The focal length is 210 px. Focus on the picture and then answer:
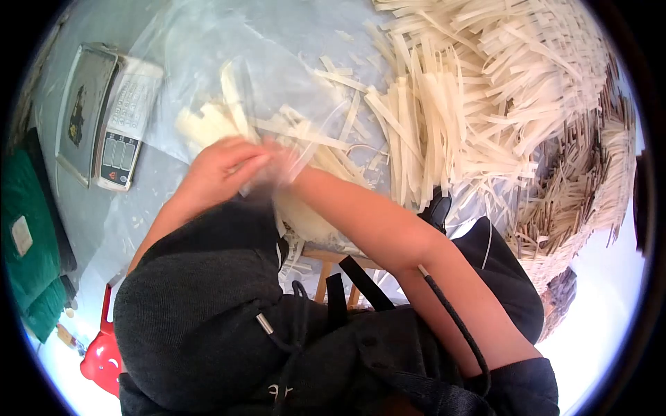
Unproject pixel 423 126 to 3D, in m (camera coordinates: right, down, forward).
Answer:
(0.232, -0.186, 0.448)

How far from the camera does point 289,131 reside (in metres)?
0.399

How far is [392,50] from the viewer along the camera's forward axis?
0.366 metres

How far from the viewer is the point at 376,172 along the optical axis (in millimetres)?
511

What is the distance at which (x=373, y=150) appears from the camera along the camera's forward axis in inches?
18.74

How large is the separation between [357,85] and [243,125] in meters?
0.259

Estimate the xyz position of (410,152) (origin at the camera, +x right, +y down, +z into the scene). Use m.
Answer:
(0.203, -0.123, 0.470)

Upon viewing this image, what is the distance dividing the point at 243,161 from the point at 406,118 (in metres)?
0.366

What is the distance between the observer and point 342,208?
0.267 metres

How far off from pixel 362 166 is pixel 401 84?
216 mm

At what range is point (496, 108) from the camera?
14.96 inches

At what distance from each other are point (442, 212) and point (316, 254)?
1.232 ft

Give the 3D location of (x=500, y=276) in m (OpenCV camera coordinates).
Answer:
(0.363, 0.150, 0.313)

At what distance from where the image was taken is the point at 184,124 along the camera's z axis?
0.963 ft

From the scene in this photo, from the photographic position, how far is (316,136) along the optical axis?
1.365ft

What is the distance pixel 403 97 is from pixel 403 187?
0.221 m

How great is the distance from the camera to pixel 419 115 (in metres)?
0.432
